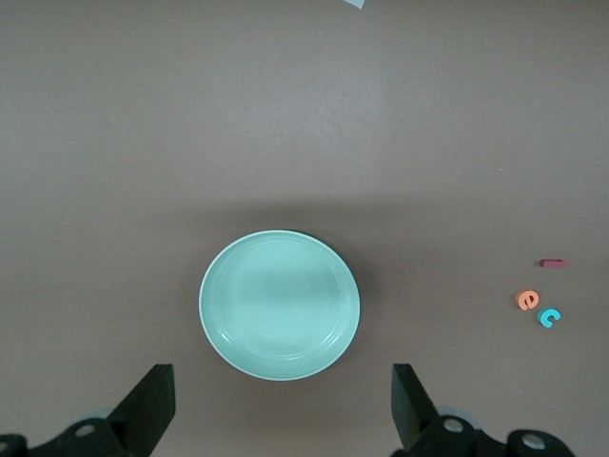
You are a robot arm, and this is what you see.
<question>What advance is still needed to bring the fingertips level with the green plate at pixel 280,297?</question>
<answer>About 11.8 in.</answer>
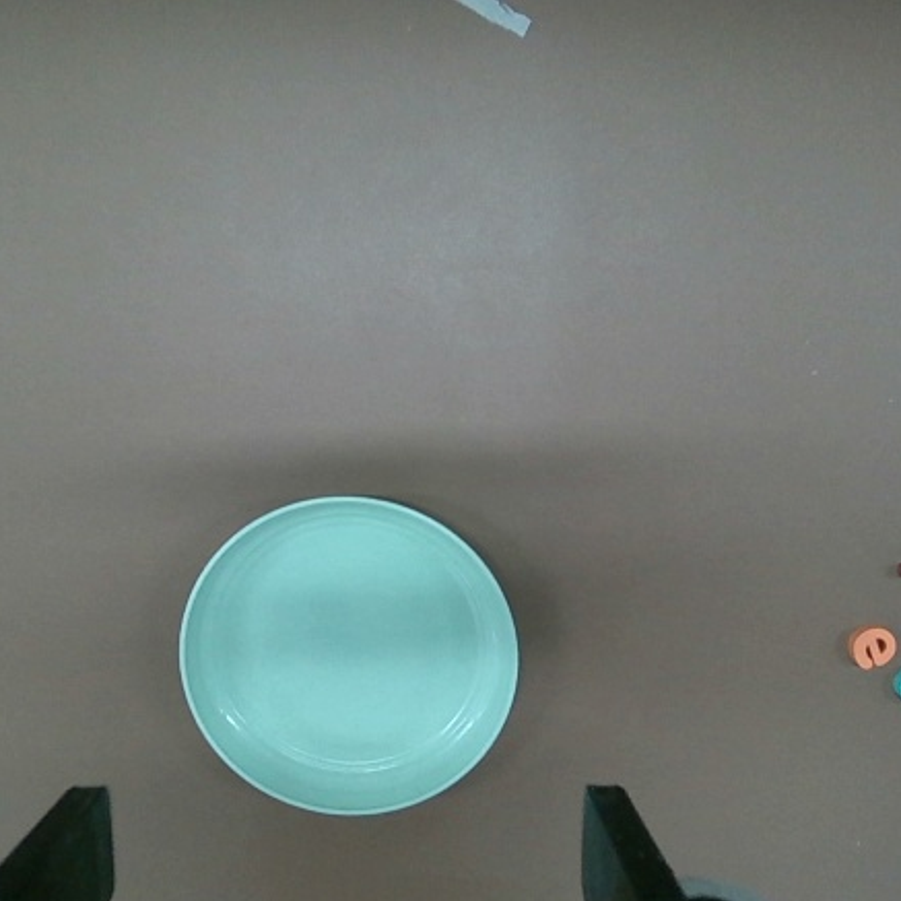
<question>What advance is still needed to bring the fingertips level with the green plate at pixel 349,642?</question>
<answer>About 12.4 in.</answer>
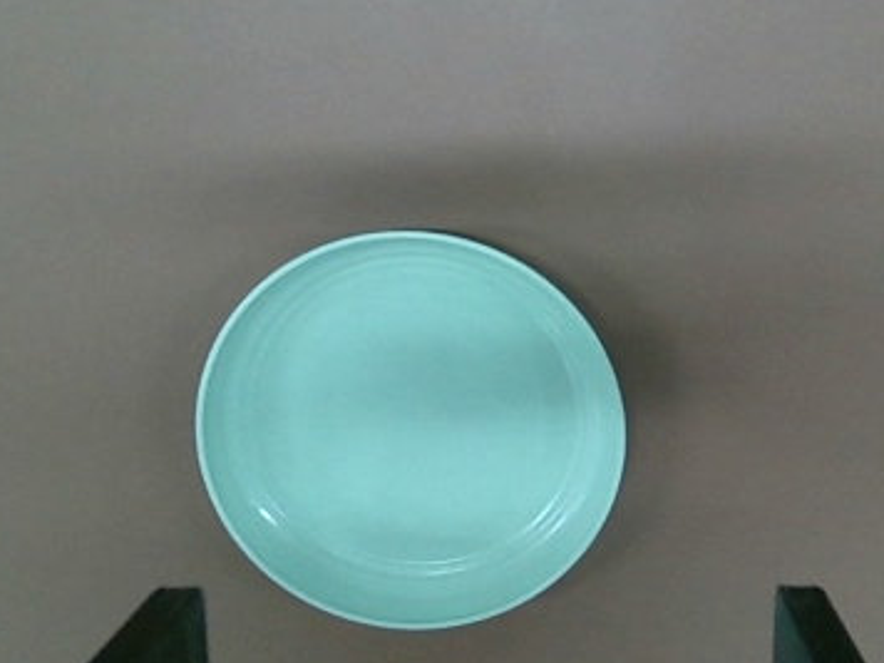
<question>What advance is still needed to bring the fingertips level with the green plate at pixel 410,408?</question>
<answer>About 11.5 in.</answer>
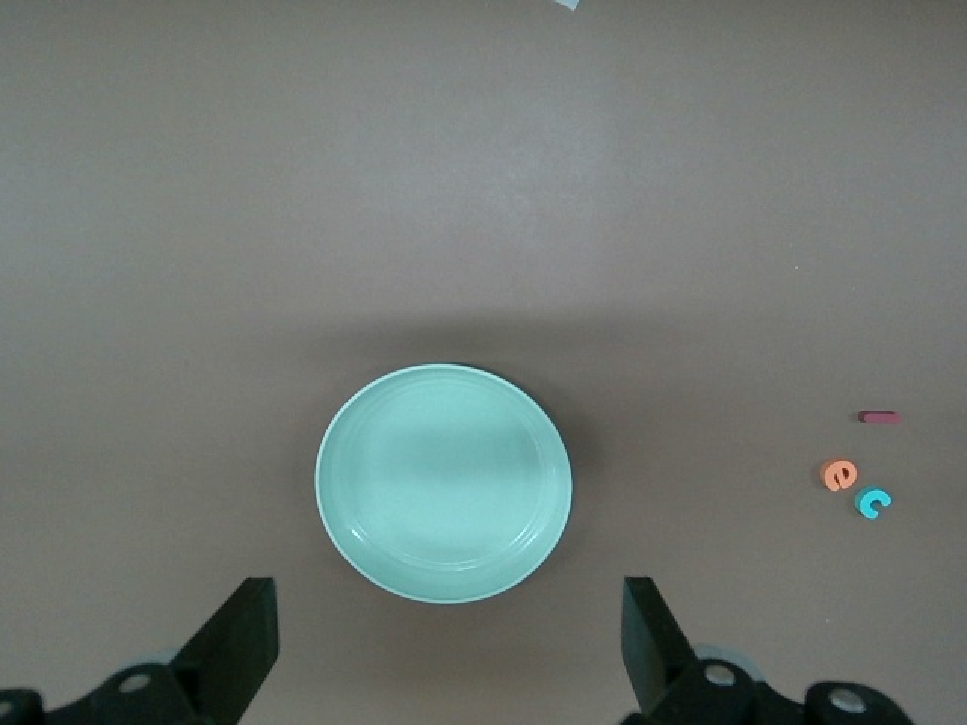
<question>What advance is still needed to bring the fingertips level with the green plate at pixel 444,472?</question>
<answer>About 11.8 in.</answer>
